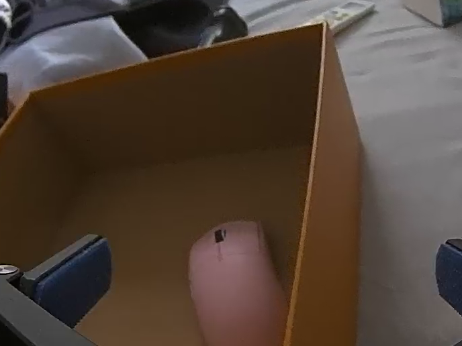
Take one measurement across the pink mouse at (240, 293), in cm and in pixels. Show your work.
Real size ≈ 5.4 cm
Endpoints: (193, 305), (281, 283)
Size in pixels = sqrt((281 - 193)^2 + (305 - 283)^2) = 91 px
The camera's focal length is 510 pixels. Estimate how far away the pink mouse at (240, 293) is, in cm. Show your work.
Depth = focal length * real size / size in pixels = 510 * 5.4 / 91 = 30.3 cm
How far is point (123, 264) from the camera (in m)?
0.358
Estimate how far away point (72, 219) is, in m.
0.422
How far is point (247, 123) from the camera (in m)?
0.392
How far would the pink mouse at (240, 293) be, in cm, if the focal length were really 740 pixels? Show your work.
Depth = focal length * real size / size in pixels = 740 * 5.4 / 91 = 43.9 cm
